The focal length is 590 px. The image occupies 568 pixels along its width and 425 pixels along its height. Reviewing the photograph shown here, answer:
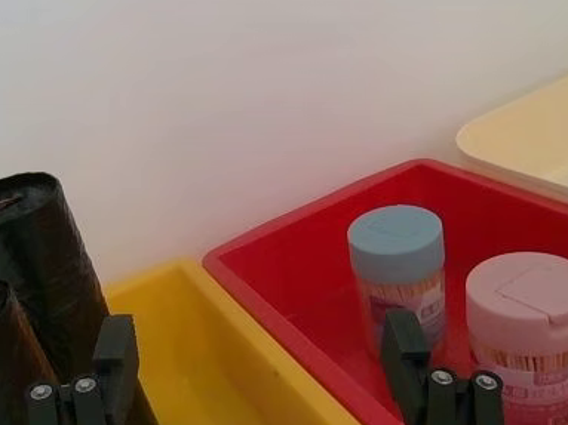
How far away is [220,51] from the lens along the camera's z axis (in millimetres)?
386

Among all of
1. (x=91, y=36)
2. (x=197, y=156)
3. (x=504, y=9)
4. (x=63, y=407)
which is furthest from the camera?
(x=504, y=9)

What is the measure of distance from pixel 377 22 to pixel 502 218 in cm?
16.6

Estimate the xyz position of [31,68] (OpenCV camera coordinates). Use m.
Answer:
(-0.147, -0.084, 0.337)

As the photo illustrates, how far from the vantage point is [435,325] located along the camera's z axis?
352 millimetres

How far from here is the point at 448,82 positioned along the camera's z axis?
0.491 metres

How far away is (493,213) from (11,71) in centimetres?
32.0

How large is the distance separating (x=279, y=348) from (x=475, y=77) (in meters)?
0.325

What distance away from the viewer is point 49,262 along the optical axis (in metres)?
0.246

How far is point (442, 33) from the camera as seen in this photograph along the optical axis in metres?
0.473

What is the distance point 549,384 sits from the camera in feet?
0.849

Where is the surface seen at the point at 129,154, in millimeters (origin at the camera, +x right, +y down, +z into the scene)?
(-102, -38, 381)

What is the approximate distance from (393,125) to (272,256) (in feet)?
0.507

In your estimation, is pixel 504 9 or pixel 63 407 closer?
pixel 63 407

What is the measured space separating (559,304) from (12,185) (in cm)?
24.4

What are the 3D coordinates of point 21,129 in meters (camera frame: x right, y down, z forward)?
(-0.160, -0.051, 0.349)

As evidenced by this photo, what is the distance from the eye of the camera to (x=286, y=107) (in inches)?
16.72

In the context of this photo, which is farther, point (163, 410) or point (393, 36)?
point (393, 36)

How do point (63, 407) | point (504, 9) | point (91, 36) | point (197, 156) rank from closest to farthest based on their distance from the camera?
1. point (63, 407)
2. point (91, 36)
3. point (197, 156)
4. point (504, 9)

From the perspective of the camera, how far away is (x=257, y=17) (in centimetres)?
39.2

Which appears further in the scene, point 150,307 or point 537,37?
point 537,37

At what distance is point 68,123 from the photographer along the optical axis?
358 millimetres

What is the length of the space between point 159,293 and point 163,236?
0.052 meters
